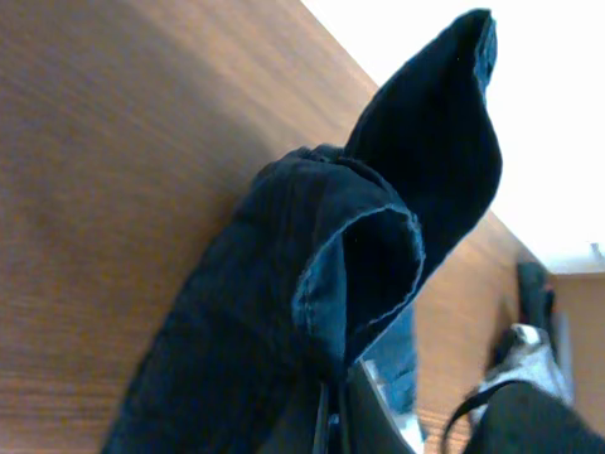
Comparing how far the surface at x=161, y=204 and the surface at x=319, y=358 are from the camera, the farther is the surface at x=161, y=204.
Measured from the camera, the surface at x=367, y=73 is 510 millimeters away.
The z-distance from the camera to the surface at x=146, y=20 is 308 millimeters.
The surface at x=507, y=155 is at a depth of 626 millimeters.
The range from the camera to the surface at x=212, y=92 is 341 millimeters.
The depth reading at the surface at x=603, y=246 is 849 millimeters.
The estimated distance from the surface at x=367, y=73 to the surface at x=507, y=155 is 282 millimeters.
